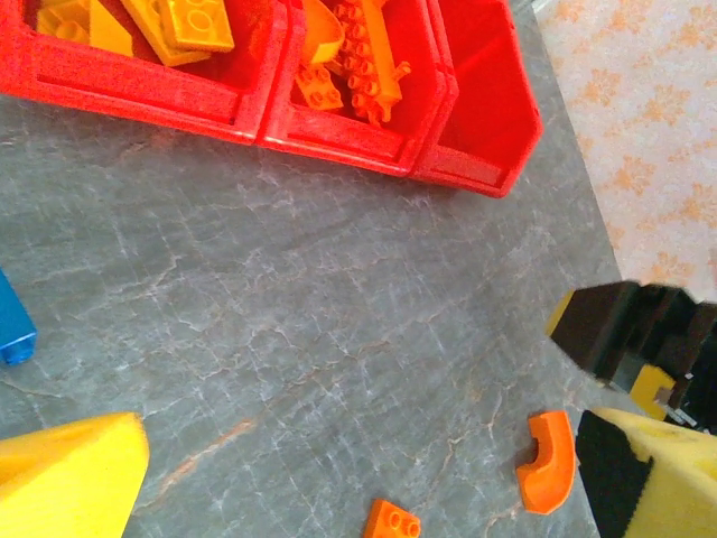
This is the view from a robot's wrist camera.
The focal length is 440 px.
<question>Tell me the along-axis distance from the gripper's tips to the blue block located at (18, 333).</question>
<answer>2.6 inches or so.</answer>
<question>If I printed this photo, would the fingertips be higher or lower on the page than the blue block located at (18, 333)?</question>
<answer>In the photo, the fingertips appear lower than the blue block located at (18, 333).</answer>
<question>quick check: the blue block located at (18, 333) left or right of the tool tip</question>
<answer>The answer is left.</answer>
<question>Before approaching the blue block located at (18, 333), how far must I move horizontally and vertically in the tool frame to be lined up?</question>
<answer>Move 5.0 inches left and 0.8 inches down.</answer>
